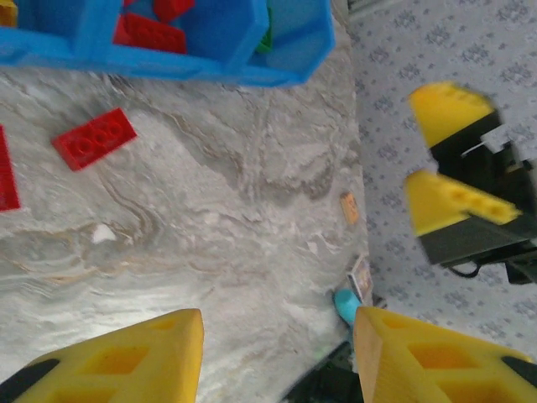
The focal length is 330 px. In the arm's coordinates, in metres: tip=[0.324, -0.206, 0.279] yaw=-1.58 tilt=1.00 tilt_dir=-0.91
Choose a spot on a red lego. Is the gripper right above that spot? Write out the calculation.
Red lego: at (82, 146)
Spot straight below the gripper: (25, 268)
Offset right in the picture ≈ 0.030 m
Offset up in the picture ≈ 0.103 m
Picture right, in the arm's axes = (cos(yaw), sin(yaw)) = (cos(-1.58), sin(-1.58)) = (-0.009, -1.000)
Picture up, in the arm's axes = (-sin(yaw), cos(yaw)) = (1.000, -0.009)
Move = offset right · picture right + offset up · picture up = 0.030 · (-0.009, -1.000) + 0.103 · (1.000, -0.009) = (0.103, -0.031) m
Target = tip + move = (0.324, -0.206) + (0.103, -0.031) = (0.427, -0.237) m
Length of the move = √(0.103² + (-0.031)²) = 0.108 m
Lined up (within 0.02 m)? 0.108 ≥ 0.02, so no
